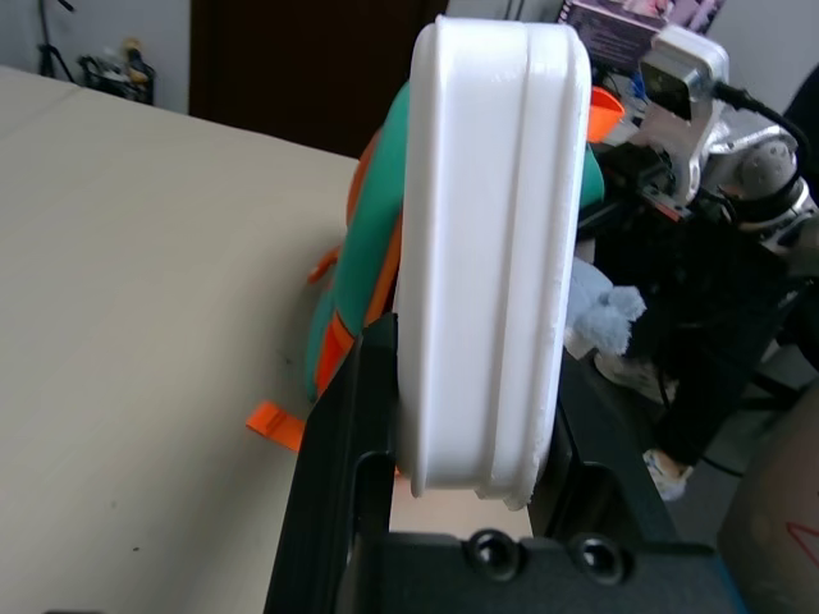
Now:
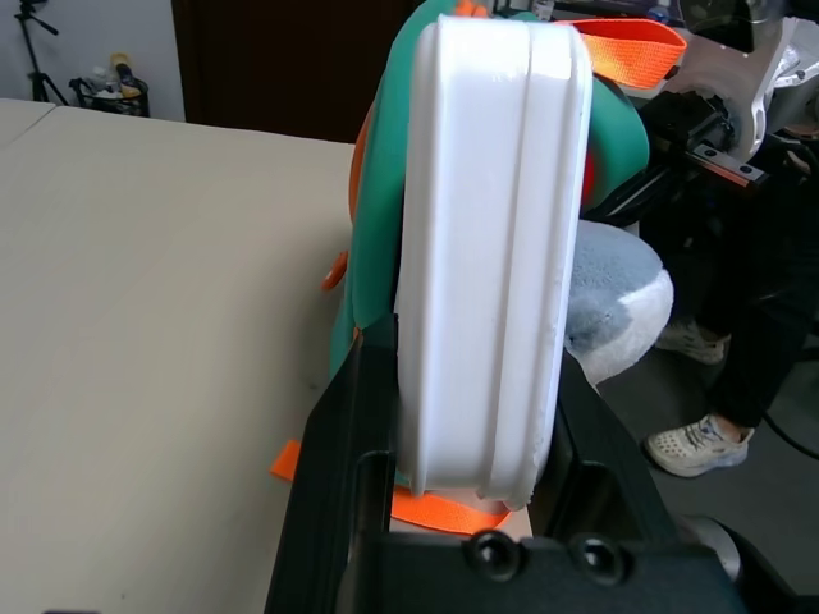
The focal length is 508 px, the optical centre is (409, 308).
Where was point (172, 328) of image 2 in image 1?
[169, 298]
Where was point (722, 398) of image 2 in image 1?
[665, 434]
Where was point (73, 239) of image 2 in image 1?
[84, 209]
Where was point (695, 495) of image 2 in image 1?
hidden
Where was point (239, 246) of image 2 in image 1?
[237, 234]
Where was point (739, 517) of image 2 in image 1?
hidden
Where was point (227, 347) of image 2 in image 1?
[218, 320]
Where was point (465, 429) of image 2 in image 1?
moved
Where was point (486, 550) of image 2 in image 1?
on the gripper
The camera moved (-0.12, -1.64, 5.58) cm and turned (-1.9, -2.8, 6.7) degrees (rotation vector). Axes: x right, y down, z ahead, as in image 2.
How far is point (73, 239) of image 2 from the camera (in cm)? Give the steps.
In image 1: (84, 209)
Lens distortion: small
Without the rotation = (84, 209) rotated by (1.9, 2.8, -6.7) degrees = (106, 231)
Parallax in x = 106 - 73 = 33 px
Pixels from centre = 106 - 409 = -303 px
Depth = (focal length * move right - pixels from centre * move ahead) / parallax = (508 * (-0.12) - (-303) * 5.58) / 33 = (-60.96 - (-1690.74)) / 33 = 1629.78 / 33 = 49.4 cm
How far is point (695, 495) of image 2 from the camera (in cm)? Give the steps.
In image 1: hidden, so can't triangulate
Depth by eye: about 127.1 cm
